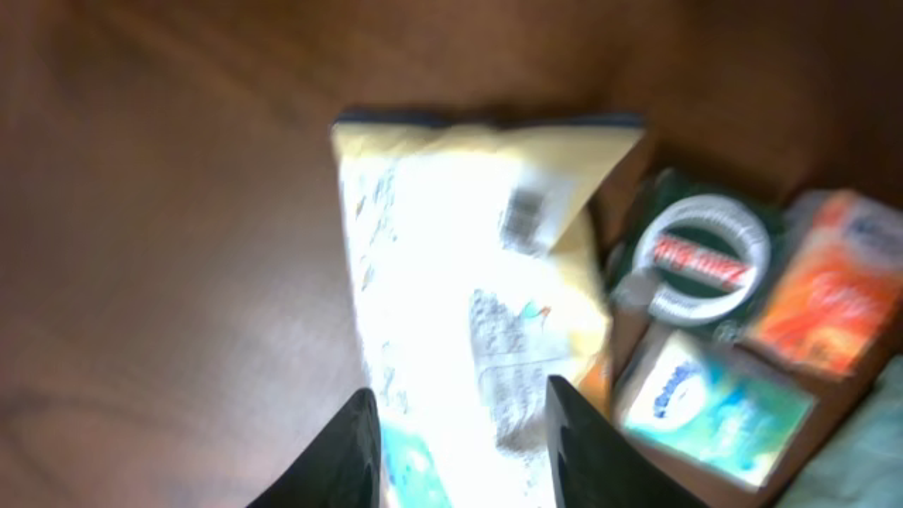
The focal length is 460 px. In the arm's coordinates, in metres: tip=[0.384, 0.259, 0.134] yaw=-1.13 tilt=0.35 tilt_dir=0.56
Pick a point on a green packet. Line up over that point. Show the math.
Green packet: at (703, 239)
Spot straight below the gripper: (457, 317)
Offset right in the image ≈ 0.108 m
Offset up in the image ≈ 0.032 m
Image right, in the arm's axes = (cos(yaw), sin(yaw)) = (cos(-1.13), sin(-1.13)) = (0.427, -0.904)
Image up, in the arm's axes = (-sin(yaw), cos(yaw)) = (0.904, 0.427)
Move = offset right × image right + offset up × image up = 0.108 × (0.427, -0.904) + 0.032 × (0.904, 0.427) = (0.075, -0.084) m
New position = tip + move = (0.384, 0.259) + (0.075, -0.084) = (0.459, 0.175) m
Length of the move = √(0.075² + (-0.084)²) = 0.113 m
Lined up already (within 0.02 m)? 0.113 ≥ 0.02, so no
